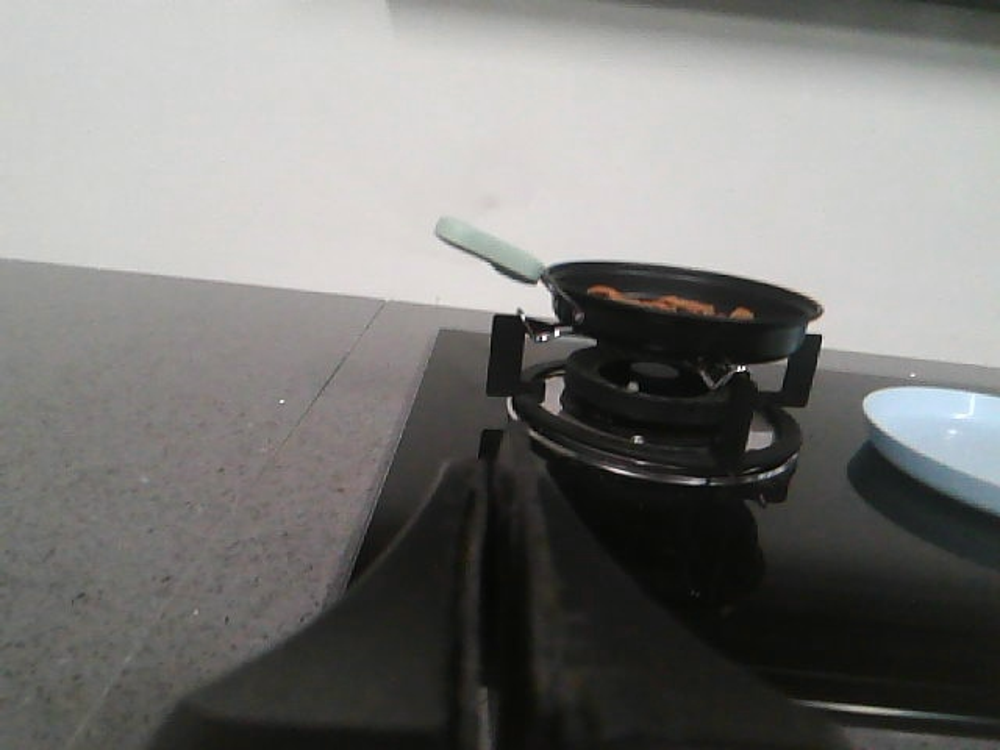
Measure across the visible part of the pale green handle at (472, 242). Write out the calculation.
Real span ≈ 6.1 cm
Edge pixels: (436, 224), (539, 276)
Apparent span = √((539 - 436)² + (276 - 224)²) = 115 px
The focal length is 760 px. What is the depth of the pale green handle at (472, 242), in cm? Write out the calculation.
Distance from the camera = focal length × real span / apparent span = 760 × 6.1 / 115 = 40.3 cm
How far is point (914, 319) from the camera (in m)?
0.742
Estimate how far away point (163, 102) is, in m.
0.694
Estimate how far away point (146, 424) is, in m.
0.418
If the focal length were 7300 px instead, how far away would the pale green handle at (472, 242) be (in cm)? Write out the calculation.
Distance from the camera = focal length × real span / apparent span = 7300 × 6.1 / 115 = 387.2 cm
